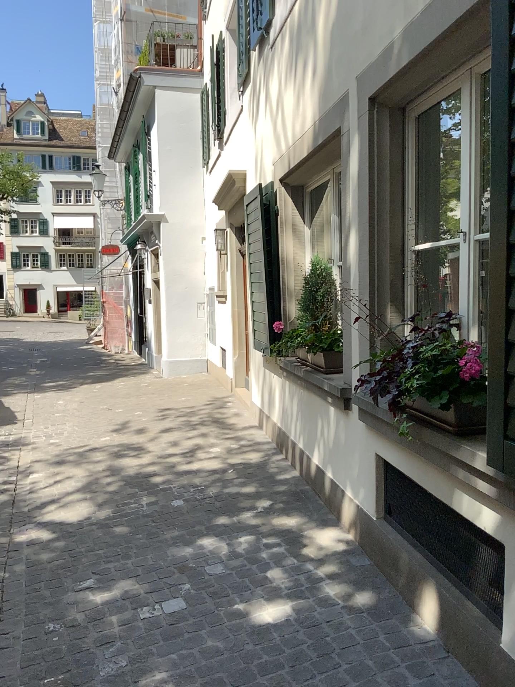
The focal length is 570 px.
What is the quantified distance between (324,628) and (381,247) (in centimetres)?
184

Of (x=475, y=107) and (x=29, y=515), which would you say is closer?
(x=475, y=107)

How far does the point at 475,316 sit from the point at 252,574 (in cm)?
173

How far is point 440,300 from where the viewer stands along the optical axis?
2.93 meters

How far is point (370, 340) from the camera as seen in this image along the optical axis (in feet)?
9.64

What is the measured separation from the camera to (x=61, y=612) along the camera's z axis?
9.12 feet

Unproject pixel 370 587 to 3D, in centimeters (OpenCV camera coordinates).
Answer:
(55, 120, 280)

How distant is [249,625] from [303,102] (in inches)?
127

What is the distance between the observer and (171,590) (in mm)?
2891

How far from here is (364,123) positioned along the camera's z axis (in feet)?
9.70

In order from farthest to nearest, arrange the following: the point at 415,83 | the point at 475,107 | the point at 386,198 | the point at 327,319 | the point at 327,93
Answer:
the point at 327,319 > the point at 327,93 > the point at 386,198 > the point at 415,83 > the point at 475,107

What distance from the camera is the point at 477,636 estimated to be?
2055 mm

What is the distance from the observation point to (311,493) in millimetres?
4055

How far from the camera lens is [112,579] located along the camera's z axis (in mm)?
3049

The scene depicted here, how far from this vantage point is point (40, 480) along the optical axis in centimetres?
479

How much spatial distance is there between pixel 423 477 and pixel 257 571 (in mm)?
1106

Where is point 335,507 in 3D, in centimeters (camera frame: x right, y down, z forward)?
(49, 106, 368)

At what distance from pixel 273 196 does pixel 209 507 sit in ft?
8.70

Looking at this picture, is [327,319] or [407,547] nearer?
[407,547]

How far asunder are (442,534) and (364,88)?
2.15 m

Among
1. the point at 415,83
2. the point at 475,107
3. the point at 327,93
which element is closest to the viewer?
the point at 475,107

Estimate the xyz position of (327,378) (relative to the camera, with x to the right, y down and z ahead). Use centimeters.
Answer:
(44, 24, 365)
